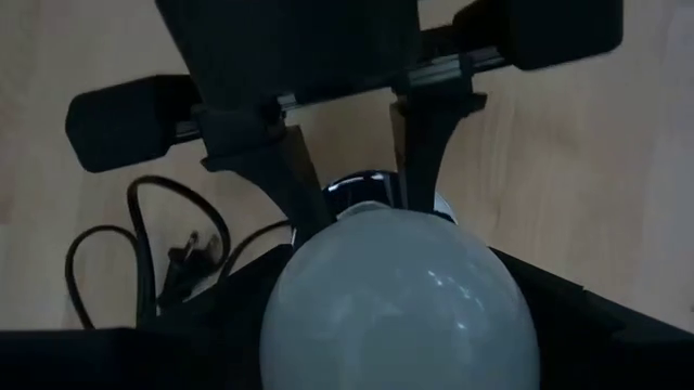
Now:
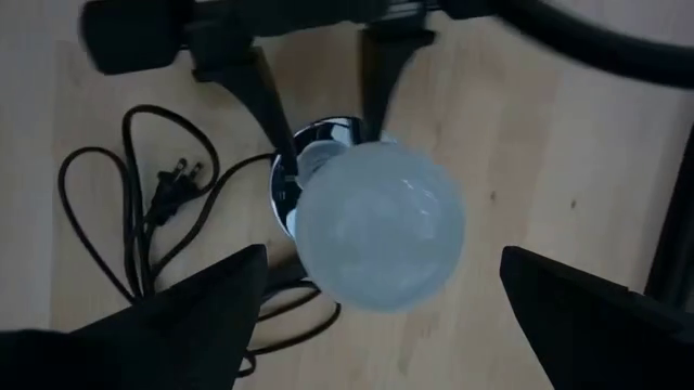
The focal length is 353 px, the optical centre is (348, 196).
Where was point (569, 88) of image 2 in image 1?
[670, 153]
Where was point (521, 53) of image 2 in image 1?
[597, 114]
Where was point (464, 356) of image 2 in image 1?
out of view
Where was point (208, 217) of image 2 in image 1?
hidden
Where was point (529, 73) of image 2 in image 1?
[612, 137]
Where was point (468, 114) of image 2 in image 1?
[535, 189]
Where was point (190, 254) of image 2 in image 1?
hidden
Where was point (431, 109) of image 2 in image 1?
[486, 186]
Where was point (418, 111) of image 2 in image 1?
[470, 187]
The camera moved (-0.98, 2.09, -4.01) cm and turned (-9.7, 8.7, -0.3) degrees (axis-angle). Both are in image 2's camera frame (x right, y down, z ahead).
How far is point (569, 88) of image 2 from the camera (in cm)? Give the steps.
In image 1: (670, 153)
Lens distortion: small
With the camera's turn undone = (670, 153) rotated by (9.7, -8.7, 0.3) degrees = (592, 101)
Disparity in x = 592 - 569 = 23 px
Pixels from centre = 592 - 348 = 244 px
Depth = (focal length × move right - pixels from centre × move ahead) / disparity = (353 × (-0.98) - 244 × (-4.01)) / 23 = (-345.94 - (-978.44)) / 23 = 632.5 / 23 = 27.5 cm
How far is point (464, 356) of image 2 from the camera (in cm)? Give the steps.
In image 1: out of view, so can't triangulate
Depth by eye ≈ 28.8 cm
